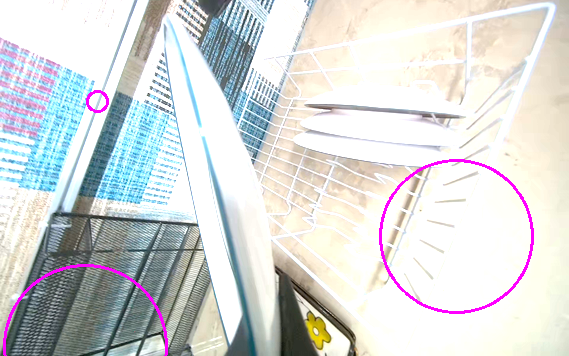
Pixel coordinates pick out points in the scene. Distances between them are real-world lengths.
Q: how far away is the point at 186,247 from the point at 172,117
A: About 32.5 centimetres apart.
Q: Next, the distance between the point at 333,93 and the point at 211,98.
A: 21.3 centimetres
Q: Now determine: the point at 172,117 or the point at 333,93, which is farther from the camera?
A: I'd go with the point at 172,117.
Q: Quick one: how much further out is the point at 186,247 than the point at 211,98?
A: I'd say 49.0 centimetres.
